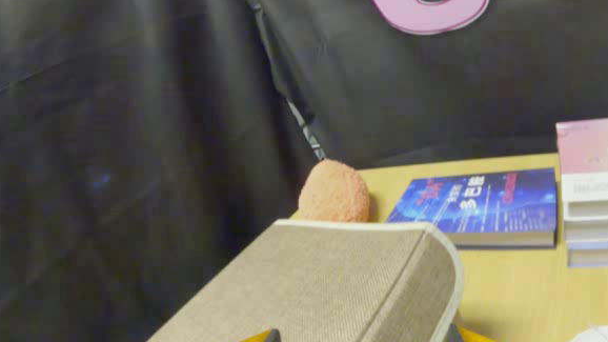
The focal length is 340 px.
Work out how far the flat blue book at x=484, y=206 is from the camera's viewpoint.
a) 9.9 centimeters b) 4.7 centimeters c) 44.1 centimeters d) 20.8 centimeters
Answer: c
How far away from the viewer does pixel x=132, y=112 sit?
a) 34.1 centimeters b) 70.5 centimeters
Answer: b
Which has the larger distance to the camera, the orange fuzzy ball at x=333, y=193 or pixel x=544, y=327?
a) the orange fuzzy ball at x=333, y=193 b) pixel x=544, y=327
Answer: a
Which one is more distant from the lens: pixel x=304, y=97 or pixel x=509, y=177?
a) pixel x=509, y=177 b) pixel x=304, y=97
Answer: b
What's the z-distance of pixel x=375, y=210 from the camera?
a) 67.2 centimeters b) 144.6 centimeters
Answer: a
Need depth of pixel x=205, y=247 from the camera.
a) 147.9 centimeters b) 43.3 centimeters c) 80.1 centimeters
Answer: c
Depth estimate for pixel x=170, y=140, please.
a) 76.2 centimeters b) 153.9 centimeters c) 108.3 centimeters d) 218.6 centimeters
Answer: a
